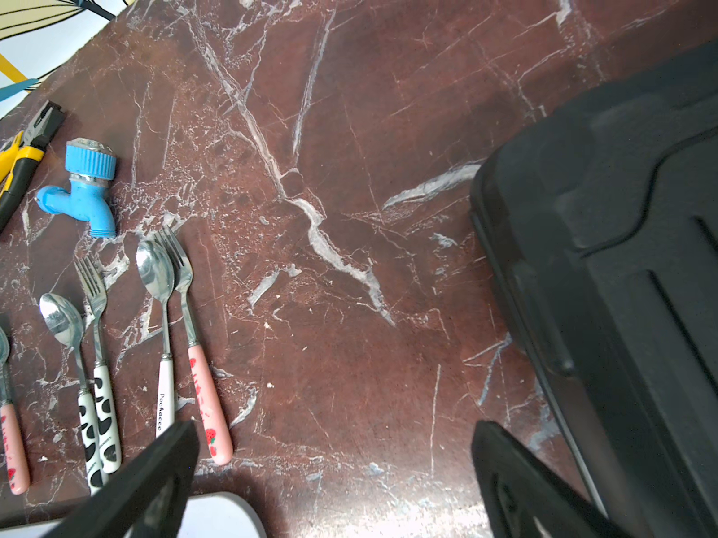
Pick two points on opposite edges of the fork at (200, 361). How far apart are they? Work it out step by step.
Actual size ≈ 18.1 cm
Opposite edges: (169, 228), (225, 463)
Size in pixels = √((225 - 169)² + (463 - 228)²) = 242 px
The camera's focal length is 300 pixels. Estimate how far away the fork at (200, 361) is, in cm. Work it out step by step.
Distance from the camera = focal length × actual size / size in pixels = 300 × 18.1 / 242 = 22.4 cm
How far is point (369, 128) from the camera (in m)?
0.217
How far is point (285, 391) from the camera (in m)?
0.215
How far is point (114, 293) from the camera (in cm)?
28.7
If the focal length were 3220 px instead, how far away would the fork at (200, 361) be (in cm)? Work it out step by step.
Distance from the camera = focal length × actual size / size in pixels = 3220 × 18.1 / 242 = 240.8 cm
